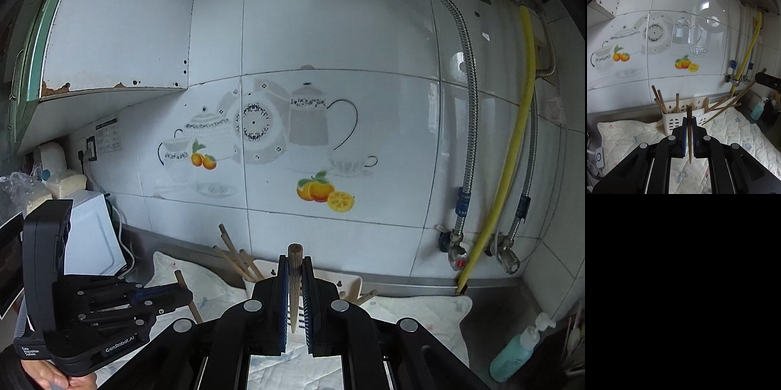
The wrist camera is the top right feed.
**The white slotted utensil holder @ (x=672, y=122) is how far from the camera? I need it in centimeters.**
31.6cm

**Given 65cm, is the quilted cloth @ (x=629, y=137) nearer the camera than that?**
yes

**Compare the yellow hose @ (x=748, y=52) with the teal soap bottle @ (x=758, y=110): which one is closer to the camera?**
the yellow hose

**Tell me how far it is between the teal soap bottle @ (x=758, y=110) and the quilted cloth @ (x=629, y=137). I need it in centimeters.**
70.5cm

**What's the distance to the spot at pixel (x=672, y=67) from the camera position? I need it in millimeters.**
319mm

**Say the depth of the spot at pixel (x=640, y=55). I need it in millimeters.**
257mm

